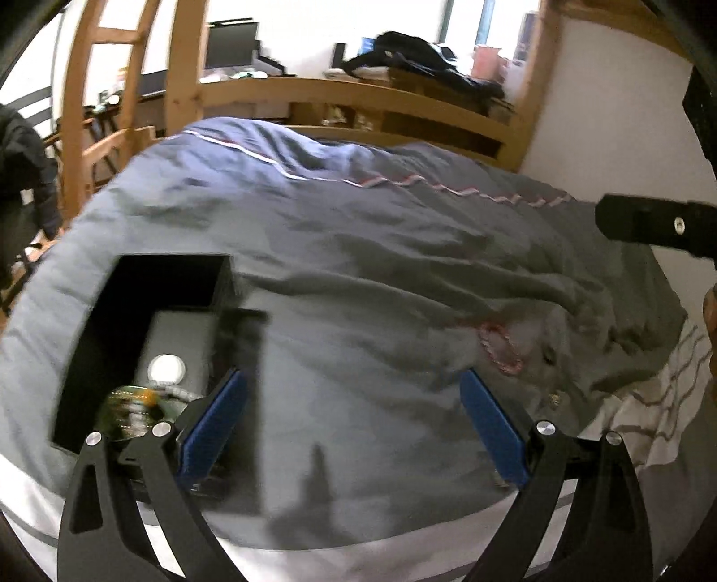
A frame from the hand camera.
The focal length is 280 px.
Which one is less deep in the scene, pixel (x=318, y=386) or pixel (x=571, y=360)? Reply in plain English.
Pixel (x=318, y=386) is closer.
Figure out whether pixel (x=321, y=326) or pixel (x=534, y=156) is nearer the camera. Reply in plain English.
Pixel (x=321, y=326), by the look of it.
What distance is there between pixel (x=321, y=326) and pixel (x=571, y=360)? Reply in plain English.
~0.289 metres
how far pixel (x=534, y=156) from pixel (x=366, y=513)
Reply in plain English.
Around 1.142 metres.
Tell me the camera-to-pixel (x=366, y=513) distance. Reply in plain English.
It's about 0.143 metres away.
